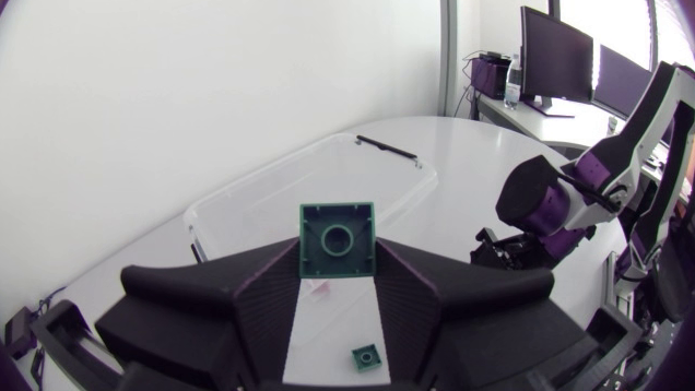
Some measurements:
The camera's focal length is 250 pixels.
The distance between the lens and the spot at pixel (343, 118) is 84.3 cm.
The distance between the lens and the green brick at (338, 239) is 10.0 cm.
The distance between the lens and the spot at pixel (527, 194) is 17.5 cm.
The distance between the lens and the spot at pixel (442, 150) is 69.6 cm.
The distance between the lens and the spot at pixel (474, 45) is 155.0 cm.
The distance between the lens and the spot at pixel (516, 137) is 75.2 cm.
Of the spot at pixel (331, 289) and the spot at pixel (449, 184), the camera is closer to the spot at pixel (331, 289).
The 3D distance between the spot at pixel (442, 150) and the green brick at (338, 239) comes to 67.8 cm.
